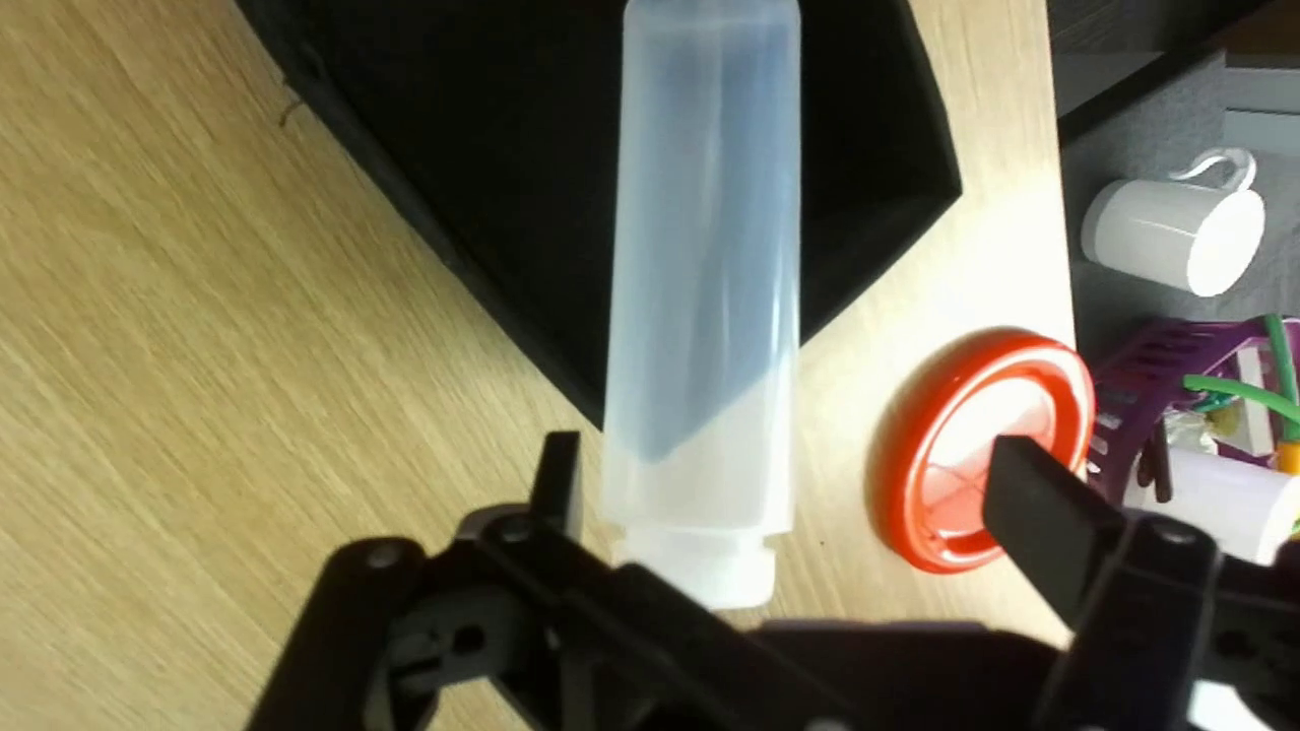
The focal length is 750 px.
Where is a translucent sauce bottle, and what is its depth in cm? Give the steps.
Position in the image: (697, 495)
Edges: (613, 299), (797, 305)
Span in the image = √((797 - 613)² + (305 - 299)²) = 184 px
Physical span ≈ 4.6 cm
Distance = focal length · physical span / span in the image = 750 · 4.6 / 184 = 18.7 cm
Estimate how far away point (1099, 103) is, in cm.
56.3
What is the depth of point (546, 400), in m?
0.276
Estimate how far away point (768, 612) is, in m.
0.369
